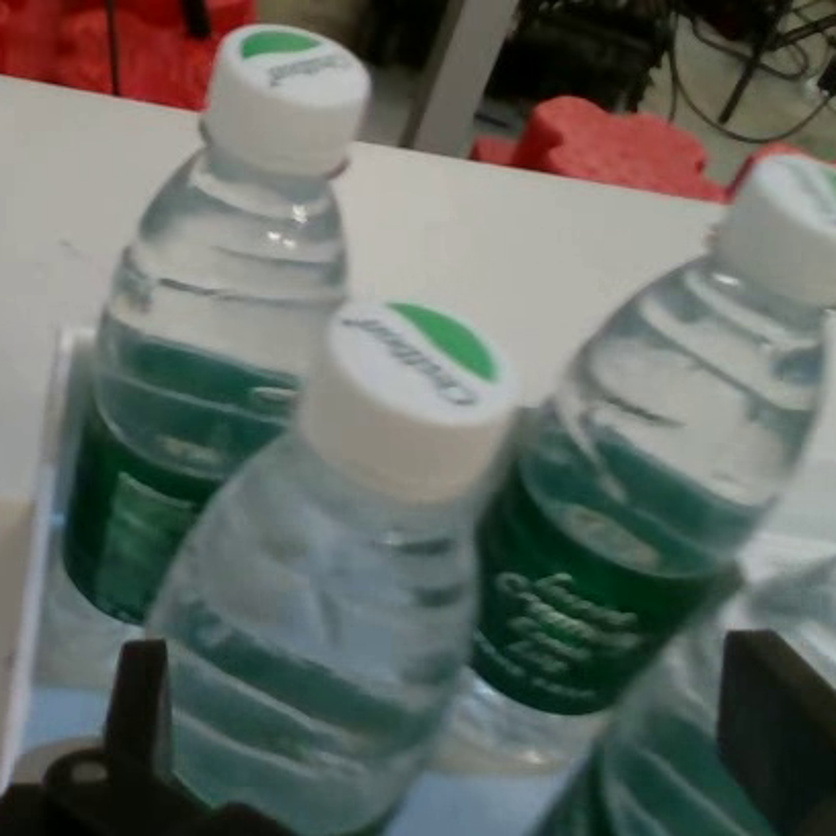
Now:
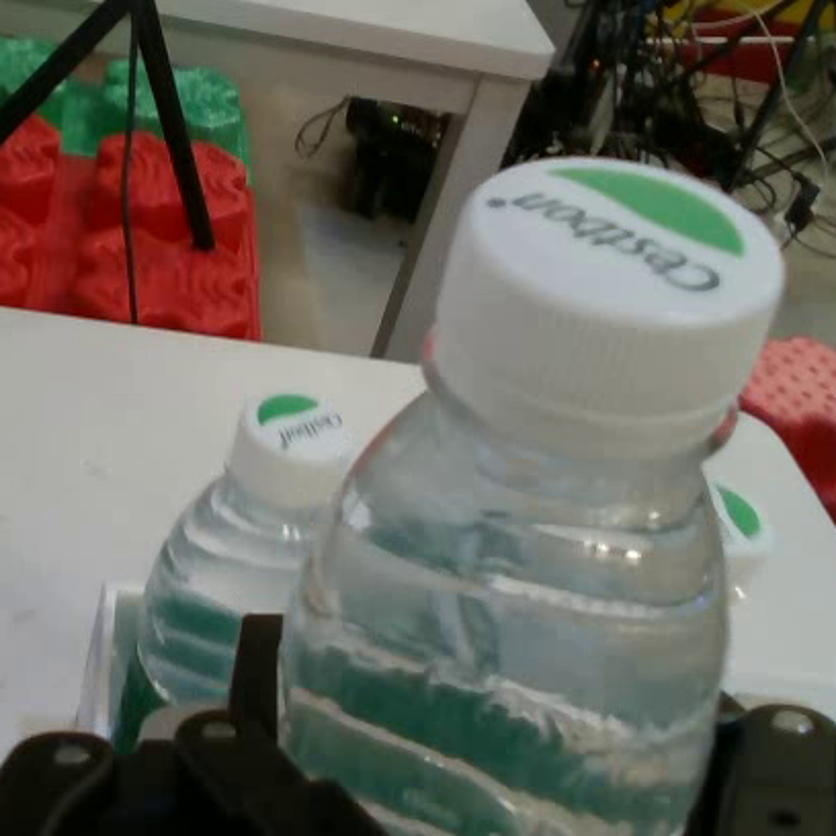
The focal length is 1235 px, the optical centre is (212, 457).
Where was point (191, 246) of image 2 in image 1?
[185, 34]
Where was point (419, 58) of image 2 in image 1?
out of view
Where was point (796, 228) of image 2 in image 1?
[829, 94]
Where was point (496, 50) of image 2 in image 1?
out of view
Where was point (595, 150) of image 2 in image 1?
[622, 1]
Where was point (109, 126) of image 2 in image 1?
out of view
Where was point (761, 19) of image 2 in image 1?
out of view
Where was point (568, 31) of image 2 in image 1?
out of view
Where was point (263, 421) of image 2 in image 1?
[252, 59]
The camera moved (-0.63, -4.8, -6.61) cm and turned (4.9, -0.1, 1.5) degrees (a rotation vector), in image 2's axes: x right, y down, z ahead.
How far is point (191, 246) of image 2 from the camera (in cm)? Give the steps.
In image 1: (185, 34)
Lens distortion: small
Without the rotation = (185, 34) rotated by (-4.9, 0.1, -1.5) degrees = (178, 150)
Parallax in y = 150 − 246 = -96 px
Pixels from centre = 150 − 457 = -307 px
Depth = (focal length × move down − pixels from centre × move ahead) ÷ parallax = (1235 × (-4.8) − (-307) × (-6.61)) ÷ (-96) = (-5928 − 2029.27) ÷ (-96) = -7957.27 ÷ (-96) = 82.9 cm
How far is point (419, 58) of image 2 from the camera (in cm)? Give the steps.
In image 1: out of view, so can't triangulate
Depth by eye ≈ 111.0 cm
